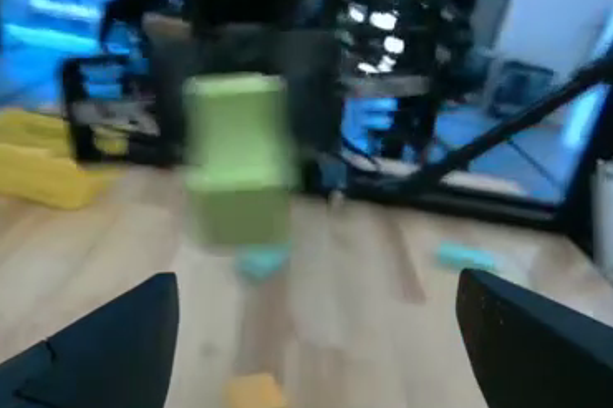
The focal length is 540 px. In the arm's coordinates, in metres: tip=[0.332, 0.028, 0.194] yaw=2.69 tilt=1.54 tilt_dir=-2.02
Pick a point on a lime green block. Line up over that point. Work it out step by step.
Lime green block: at (241, 178)
Going straight down, the gripper lands: below the picture
Error right in the picture ~ -0.019 m
Error up in the picture ~ 0.084 m
Picture right, in the arm's axes = (cos(yaw), sin(yaw)) = (cos(2.69), sin(2.69)) = (-0.900, 0.436)
Picture up, in the arm's axes = (-sin(yaw), cos(yaw)) = (-0.436, -0.900)
Move = error right * picture right + error up * picture up = -0.019 * (-0.900, 0.436) + 0.084 * (-0.436, -0.900) = (-0.020, -0.084) m
Target = tip + move = (0.332, 0.028) + (-0.020, -0.084) = (0.312, -0.056) m
Length of the move = sqrt((-0.020)**2 + (-0.084)**2) = 0.086 m
Lined up already (within 0.02 m)? 0.086 >= 0.02, so no
